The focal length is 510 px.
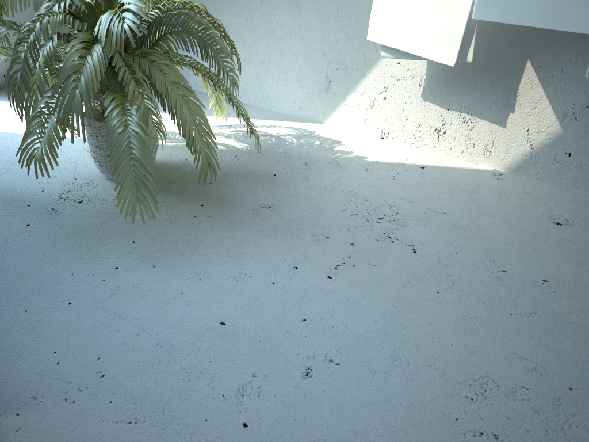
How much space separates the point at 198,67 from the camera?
191cm

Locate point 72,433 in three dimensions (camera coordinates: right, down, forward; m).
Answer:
(-0.50, 0.48, 1.14)

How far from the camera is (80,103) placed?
161 centimetres

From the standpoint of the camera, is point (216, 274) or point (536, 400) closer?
point (536, 400)

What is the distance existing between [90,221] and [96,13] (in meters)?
0.75

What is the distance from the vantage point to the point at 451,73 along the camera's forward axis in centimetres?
226

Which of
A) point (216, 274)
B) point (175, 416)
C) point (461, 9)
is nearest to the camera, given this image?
point (175, 416)

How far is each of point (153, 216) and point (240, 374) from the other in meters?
0.62

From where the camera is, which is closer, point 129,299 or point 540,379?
point 540,379

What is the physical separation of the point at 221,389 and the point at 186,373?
0.11 m

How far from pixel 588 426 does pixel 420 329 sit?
45 centimetres

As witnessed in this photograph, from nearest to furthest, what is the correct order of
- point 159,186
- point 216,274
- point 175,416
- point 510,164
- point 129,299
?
1. point 175,416
2. point 129,299
3. point 216,274
4. point 159,186
5. point 510,164

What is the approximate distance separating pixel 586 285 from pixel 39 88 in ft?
6.24

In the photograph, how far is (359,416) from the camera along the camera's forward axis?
1197 millimetres

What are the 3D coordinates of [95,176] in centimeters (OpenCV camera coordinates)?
(-85, -19, 219)

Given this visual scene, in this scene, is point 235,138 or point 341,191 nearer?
point 341,191

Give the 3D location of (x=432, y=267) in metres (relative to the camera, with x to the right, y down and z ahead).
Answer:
(0.46, 0.16, 1.69)

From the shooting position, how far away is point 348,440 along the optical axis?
114cm

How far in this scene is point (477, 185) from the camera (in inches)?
86.5

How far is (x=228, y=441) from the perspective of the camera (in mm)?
1135

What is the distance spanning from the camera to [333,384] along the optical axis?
1274 mm

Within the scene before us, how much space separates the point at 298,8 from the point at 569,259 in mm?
1709

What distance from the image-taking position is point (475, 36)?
214 cm
